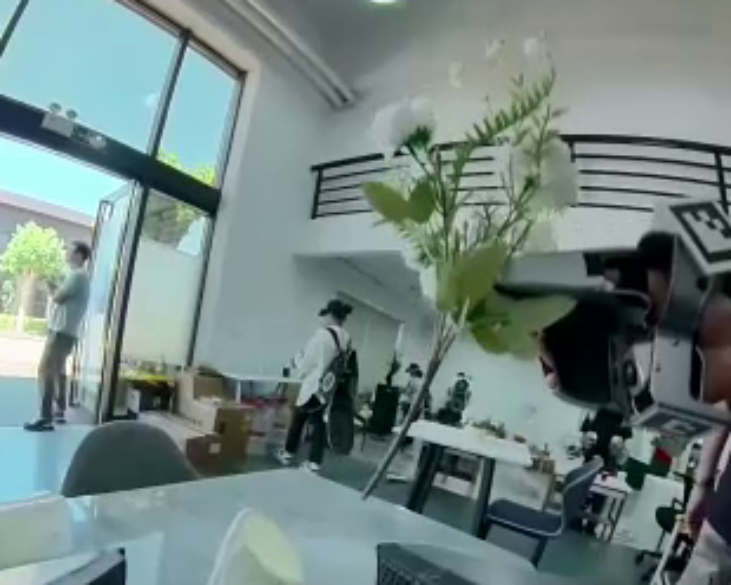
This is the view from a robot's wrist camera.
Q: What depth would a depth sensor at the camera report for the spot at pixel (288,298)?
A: about 15.3ft
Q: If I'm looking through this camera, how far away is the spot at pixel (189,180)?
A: about 11.8ft
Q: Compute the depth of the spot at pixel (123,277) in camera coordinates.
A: about 9.5ft
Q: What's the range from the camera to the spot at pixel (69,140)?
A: about 7.9ft
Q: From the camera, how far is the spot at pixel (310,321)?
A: about 16.7ft
